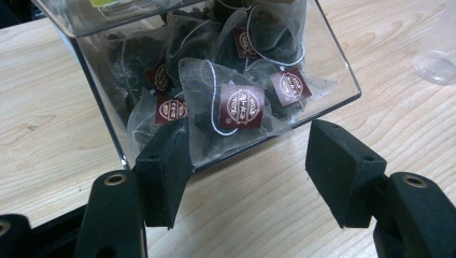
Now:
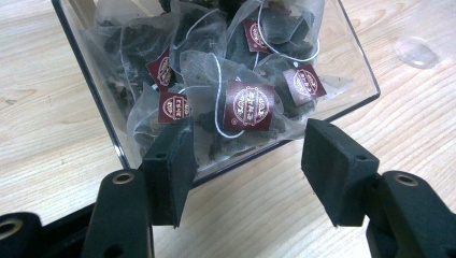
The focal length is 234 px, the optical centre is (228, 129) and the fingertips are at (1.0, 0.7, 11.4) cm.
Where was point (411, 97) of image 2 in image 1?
[432, 117]
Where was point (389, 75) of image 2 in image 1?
[408, 93]
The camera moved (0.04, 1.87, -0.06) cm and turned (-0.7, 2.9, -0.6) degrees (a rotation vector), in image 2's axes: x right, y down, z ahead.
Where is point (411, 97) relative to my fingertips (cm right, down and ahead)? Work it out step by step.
Match in image 1: (432, 117)
Lens distortion: small
Corrected for the turn = (432, 117) rotated by (0.7, -2.9, 0.6) degrees = (412, 117)
Disparity in y = 117 - 97 = 20 px
Pixels from centre = 117 - 129 = -12 px
Depth = (focal length * move down - pixels from centre * move ahead) / disparity = (234 * 1.87 - (-12) * (-0.06)) / 20 = (437.58 - 0.72) / 20 = 436.86 / 20 = 21.8 cm
Right of the camera ~ 17.2 cm
Down from the camera ~ -3.0 cm
Offset = (right, down, depth) - fingertips = (17.2, -3.0, 21.8) - (1.0, 0.7, 11.4) = (16.2, -3.7, 10.4) cm
Between the fingers? no
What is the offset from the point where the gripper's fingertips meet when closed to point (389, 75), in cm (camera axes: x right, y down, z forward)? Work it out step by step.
Match in image 1: (408, 93)
Lens distortion: small
Corrected for the turn = (408, 93) rotated by (0.7, -2.9, 0.6) degrees = (391, 93)
Disparity in y = 93 - 75 = 18 px
Pixels from centre = 93 - 129 = -36 px
Depth = (focal length * move down - pixels from centre * move ahead) / disparity = (234 * 1.87 - (-36) * (-0.06)) / 18 = (437.58 - 2.16) / 18 = 435.42 / 18 = 24.2 cm
Right of the camera ~ 16.9 cm
Down from the camera ~ -5.6 cm
Offset = (right, down, depth) - fingertips = (16.9, -5.6, 24.2) - (1.0, 0.7, 11.4) = (15.9, -6.3, 12.8) cm
Between the fingers? no
